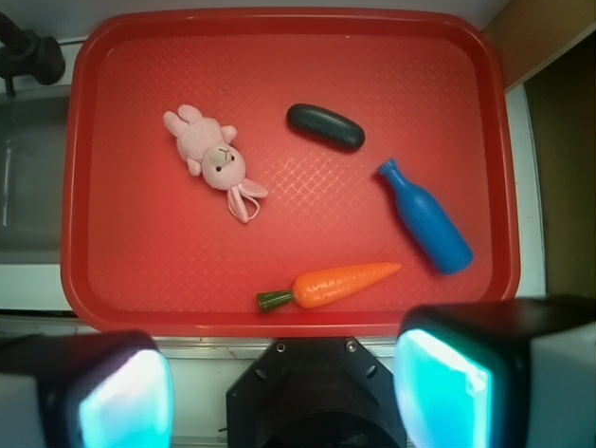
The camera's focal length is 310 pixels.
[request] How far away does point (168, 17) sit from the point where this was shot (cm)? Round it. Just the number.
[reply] 28
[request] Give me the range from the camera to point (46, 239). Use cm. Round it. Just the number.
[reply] 27
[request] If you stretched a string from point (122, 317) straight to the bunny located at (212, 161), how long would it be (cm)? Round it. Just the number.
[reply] 15
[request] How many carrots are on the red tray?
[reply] Just one
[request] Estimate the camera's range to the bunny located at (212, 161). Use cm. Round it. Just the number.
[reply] 25
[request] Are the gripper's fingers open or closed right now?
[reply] Open
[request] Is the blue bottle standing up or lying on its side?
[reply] Lying on its side
